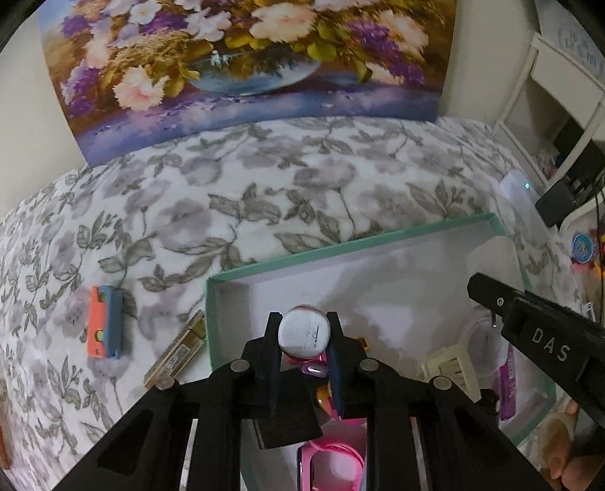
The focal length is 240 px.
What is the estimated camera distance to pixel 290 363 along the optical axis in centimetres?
15.0

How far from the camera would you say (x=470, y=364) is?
13.5 cm

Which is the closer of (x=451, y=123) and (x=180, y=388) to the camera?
(x=180, y=388)

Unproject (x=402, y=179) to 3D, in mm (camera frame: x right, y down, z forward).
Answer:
(115, -77, 259)

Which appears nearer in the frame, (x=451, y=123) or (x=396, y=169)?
(x=396, y=169)

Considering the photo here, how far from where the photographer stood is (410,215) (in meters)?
0.237

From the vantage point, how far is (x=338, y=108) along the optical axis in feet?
1.012

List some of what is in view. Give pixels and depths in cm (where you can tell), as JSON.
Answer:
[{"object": "pink watch", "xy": [333, 467]}, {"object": "gold-edged flat bar", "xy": [176, 355], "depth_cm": 15.4}, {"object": "orange-and-blue case", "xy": [105, 322], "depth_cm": 15.9}, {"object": "teal-rimmed box", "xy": [341, 248], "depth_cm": 18.8}, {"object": "floral bedspread", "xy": [262, 191], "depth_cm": 24.8}, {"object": "red bottle", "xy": [304, 334], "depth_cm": 9.4}]

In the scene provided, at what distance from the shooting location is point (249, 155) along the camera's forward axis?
27.4cm

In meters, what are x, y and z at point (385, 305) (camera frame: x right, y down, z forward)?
(0.069, 0.049, 0.189)

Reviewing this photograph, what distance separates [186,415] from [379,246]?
18.3cm

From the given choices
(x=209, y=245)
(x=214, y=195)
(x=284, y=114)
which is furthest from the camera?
(x=284, y=114)

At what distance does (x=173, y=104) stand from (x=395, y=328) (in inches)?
14.72

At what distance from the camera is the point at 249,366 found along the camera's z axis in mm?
73

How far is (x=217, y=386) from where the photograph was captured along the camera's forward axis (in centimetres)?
6.1

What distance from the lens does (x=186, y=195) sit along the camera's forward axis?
0.810 ft

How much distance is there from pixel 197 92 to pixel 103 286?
0.862 feet

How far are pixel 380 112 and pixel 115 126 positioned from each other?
0.402 meters
